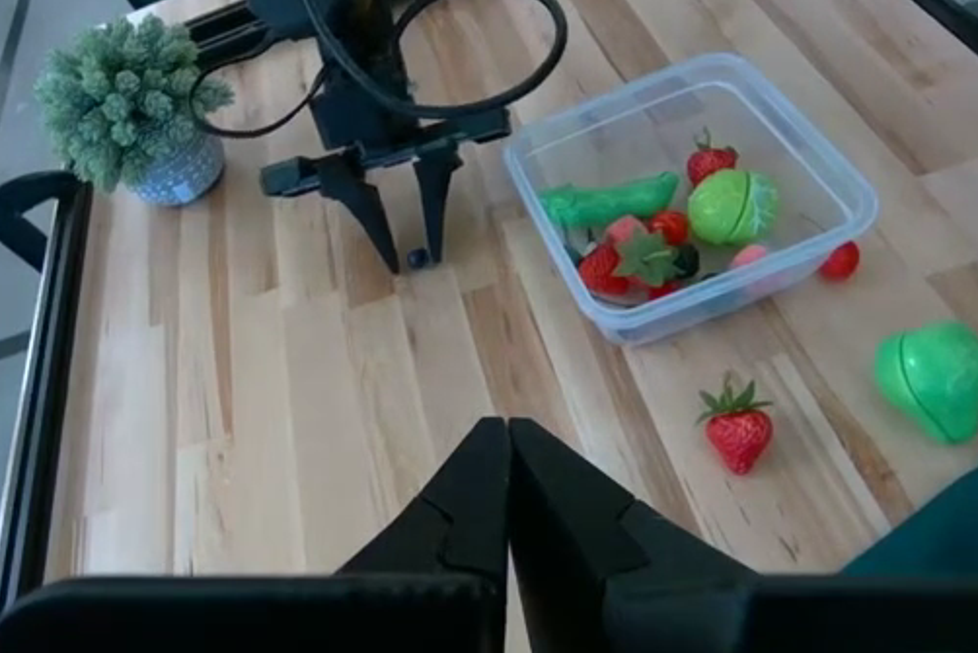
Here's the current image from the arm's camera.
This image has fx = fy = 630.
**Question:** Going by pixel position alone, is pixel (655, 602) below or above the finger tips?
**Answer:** In the frame, pixel (655, 602) is below the finger tips.

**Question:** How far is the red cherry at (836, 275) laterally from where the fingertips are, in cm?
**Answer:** Roughly 21.7 cm to the right for the red cherry at (836, 275).

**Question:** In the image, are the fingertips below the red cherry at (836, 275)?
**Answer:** Yes.

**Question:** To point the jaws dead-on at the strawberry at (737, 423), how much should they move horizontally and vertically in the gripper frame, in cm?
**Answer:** Aligning the claw with the strawberry at (737, 423) in the end effector's frame takes 13.6 cm to the right and 9.9 cm down.

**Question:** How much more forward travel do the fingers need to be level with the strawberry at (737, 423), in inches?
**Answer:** Looks like 7.9 in.

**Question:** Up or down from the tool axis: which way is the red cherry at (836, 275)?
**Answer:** In the tool frame, the vertical direction toward the red cherry at (836, 275) is down.

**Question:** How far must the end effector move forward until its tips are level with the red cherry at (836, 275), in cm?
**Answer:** 27.4 cm forward.

